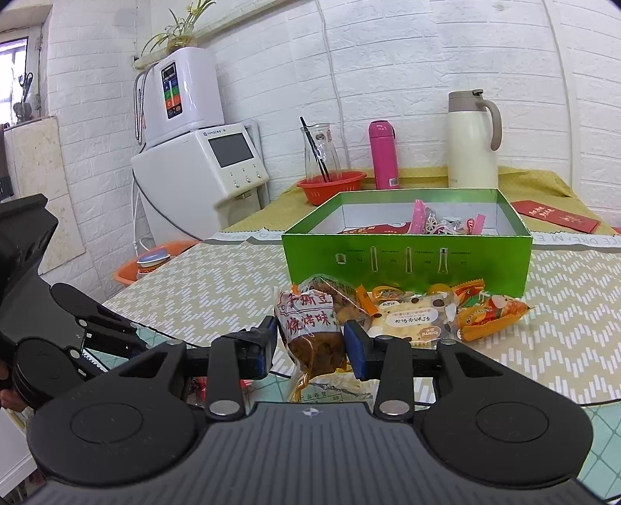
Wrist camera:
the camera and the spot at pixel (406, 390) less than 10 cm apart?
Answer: Yep.
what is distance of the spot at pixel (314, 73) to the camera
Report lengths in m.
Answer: About 0.745 m.
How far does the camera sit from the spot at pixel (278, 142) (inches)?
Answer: About 35.2 in.
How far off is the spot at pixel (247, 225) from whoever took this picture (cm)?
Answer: About 68.5 cm.
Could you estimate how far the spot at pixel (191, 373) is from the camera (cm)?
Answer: About 8.4 cm.
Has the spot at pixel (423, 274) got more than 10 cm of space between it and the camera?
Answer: Yep.
